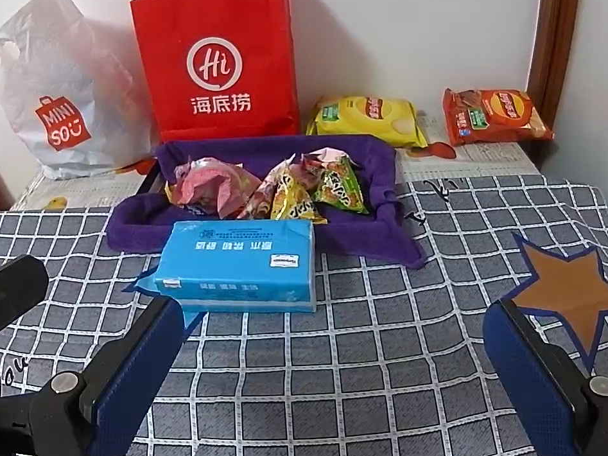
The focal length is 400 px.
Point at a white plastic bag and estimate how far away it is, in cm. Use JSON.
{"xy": [61, 90], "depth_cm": 47.8}
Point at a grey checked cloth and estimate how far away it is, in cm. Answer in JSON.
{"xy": [391, 367], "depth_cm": 32.8}
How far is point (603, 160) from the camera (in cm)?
54.4
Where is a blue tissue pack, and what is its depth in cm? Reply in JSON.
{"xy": [239, 264], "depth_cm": 36.2}
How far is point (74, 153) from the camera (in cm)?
55.7
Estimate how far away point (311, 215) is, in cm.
47.2
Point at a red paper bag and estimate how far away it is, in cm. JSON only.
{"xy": [216, 58], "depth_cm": 53.3}
